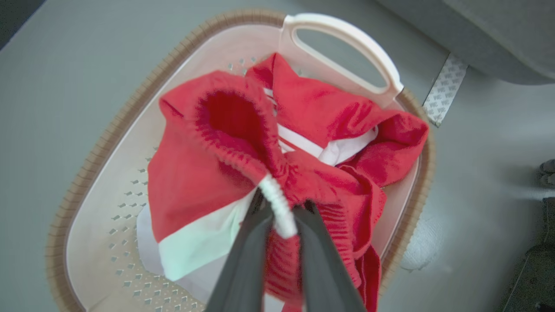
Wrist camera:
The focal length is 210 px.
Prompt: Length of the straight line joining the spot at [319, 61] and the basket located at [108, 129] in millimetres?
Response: 188 mm.

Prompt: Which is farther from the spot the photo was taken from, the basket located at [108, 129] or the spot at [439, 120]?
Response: The spot at [439, 120].

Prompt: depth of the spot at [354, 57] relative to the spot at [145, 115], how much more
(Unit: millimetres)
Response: 168 mm.

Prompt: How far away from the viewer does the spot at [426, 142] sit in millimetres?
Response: 171 mm.

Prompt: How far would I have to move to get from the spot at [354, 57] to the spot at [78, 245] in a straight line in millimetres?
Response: 416 mm.

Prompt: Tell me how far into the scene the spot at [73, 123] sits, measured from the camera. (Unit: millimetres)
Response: 303 mm.

